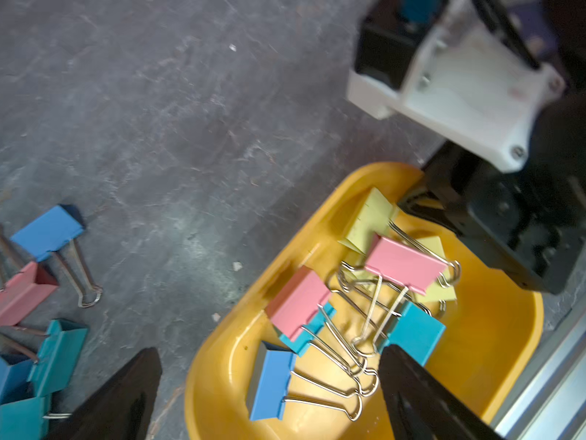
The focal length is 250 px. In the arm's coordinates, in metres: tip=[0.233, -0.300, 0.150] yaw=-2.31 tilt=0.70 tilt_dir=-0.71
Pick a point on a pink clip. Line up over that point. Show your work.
Pink clip: pixel (293, 309)
Where the gripper would land: (273, 318)
Offset right in the picture ≈ 0.016 m
Offset up in the picture ≈ 0.006 m
Picture right, in the arm's axes = (cos(yaw), sin(yaw)) = (cos(-2.31), sin(-2.31)) = (-0.674, -0.739)
Picture up, in the arm's axes = (-sin(yaw), cos(yaw)) = (0.739, -0.674)
Move = offset right × picture right + offset up × picture up = 0.016 × (-0.674, -0.739) + 0.006 × (0.739, -0.674) = (-0.006, -0.016) m
New position = tip + move = (0.233, -0.300) + (-0.006, -0.016) = (0.227, -0.316) m
Length of the move = √((-0.006)² + (-0.016)²) = 0.017 m
Already lined up (within 0.02 m)? 0.017 < 0.02, so yes
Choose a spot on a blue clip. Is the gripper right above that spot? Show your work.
Blue clip: pixel (58, 353)
Where the gripper would land: (273, 318)
Offset right in the picture ≈ -0.186 m
Offset up in the picture ≈ -0.030 m
Picture right, in the arm's axes = (cos(yaw), sin(yaw)) = (cos(-2.31), sin(-2.31)) = (-0.674, -0.739)
Picture up, in the arm's axes = (-sin(yaw), cos(yaw)) = (0.739, -0.674)
Move = offset right × picture right + offset up × picture up = -0.186 × (-0.674, -0.739) + (-0.030) × (0.739, -0.674) = (0.103, 0.158) m
New position = tip + move = (0.233, -0.300) + (0.103, 0.158) = (0.336, -0.142) m
Length of the move = √(0.103² + 0.158²) = 0.189 m
Lined up (within 0.02 m)? 0.189 ≥ 0.02, so no
